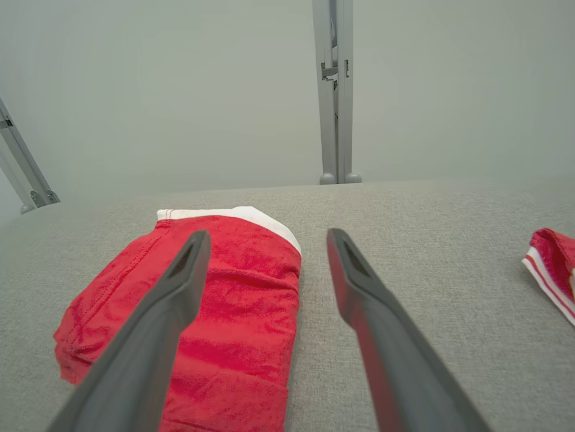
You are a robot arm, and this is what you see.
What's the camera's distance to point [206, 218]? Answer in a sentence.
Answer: The camera is separated from point [206, 218] by 252 millimetres.
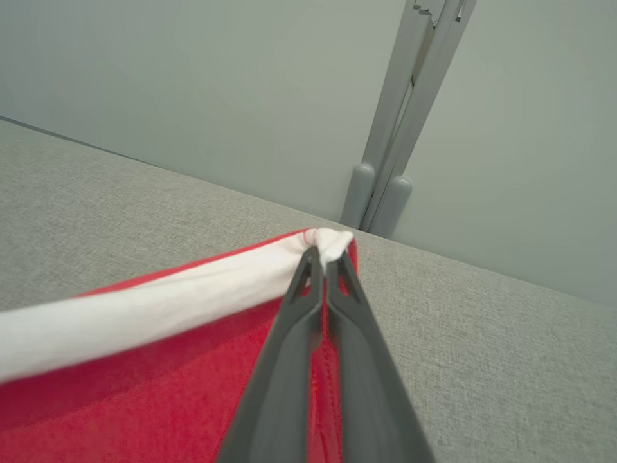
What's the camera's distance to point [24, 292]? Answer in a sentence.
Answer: The camera is separated from point [24, 292] by 178 millimetres.
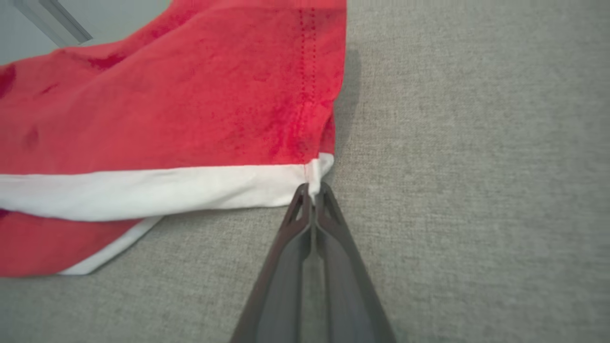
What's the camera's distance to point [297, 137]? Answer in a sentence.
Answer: The camera is separated from point [297, 137] by 105 millimetres.
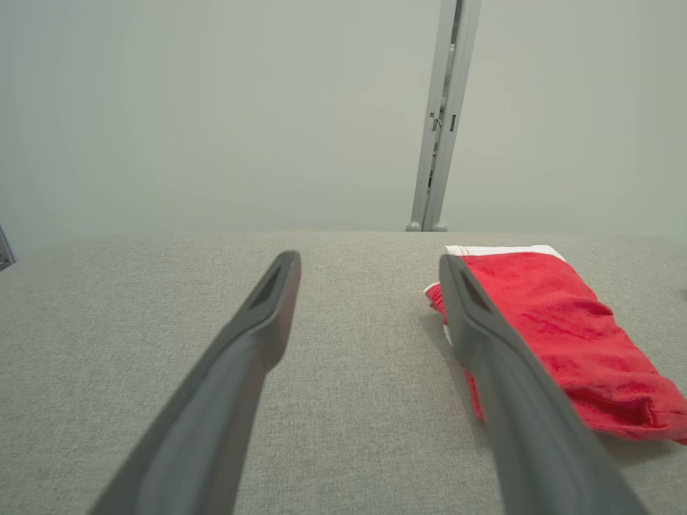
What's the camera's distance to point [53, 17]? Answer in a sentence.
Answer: The camera is separated from point [53, 17] by 616 millimetres.
